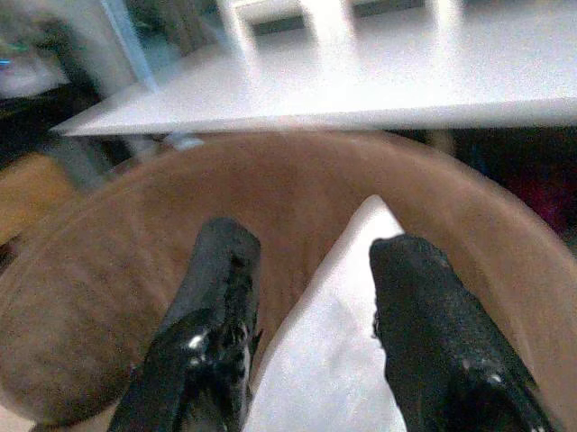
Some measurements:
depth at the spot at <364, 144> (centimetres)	46.6
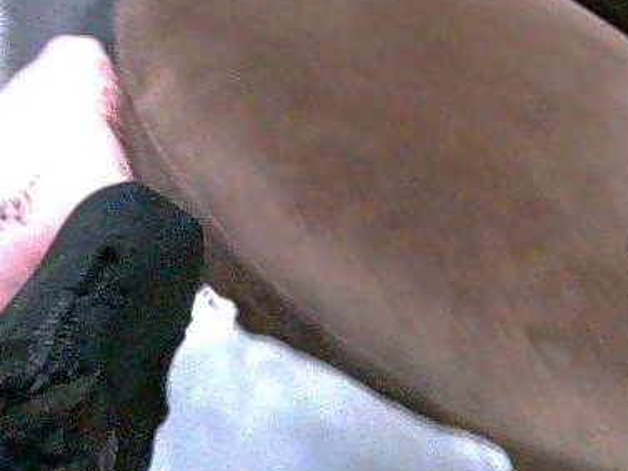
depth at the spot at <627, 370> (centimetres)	37.5
